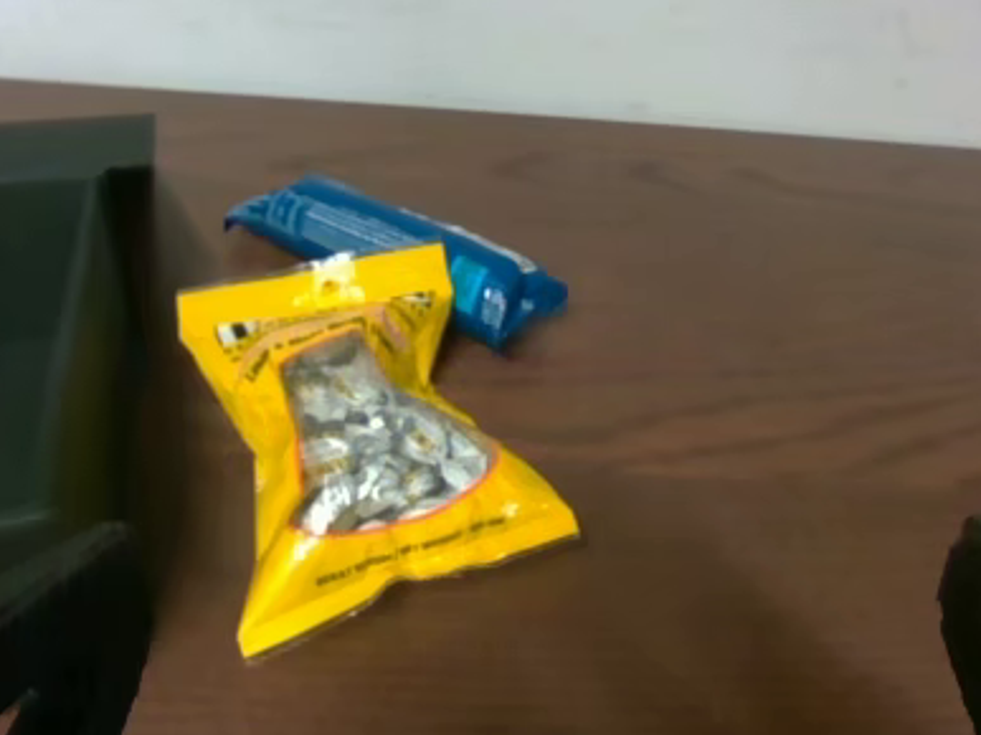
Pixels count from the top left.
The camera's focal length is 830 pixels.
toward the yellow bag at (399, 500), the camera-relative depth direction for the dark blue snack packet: closer
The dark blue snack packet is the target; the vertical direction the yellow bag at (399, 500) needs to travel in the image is up.
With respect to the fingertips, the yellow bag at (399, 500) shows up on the left side of the frame.
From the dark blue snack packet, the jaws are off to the right as seen in the photo.
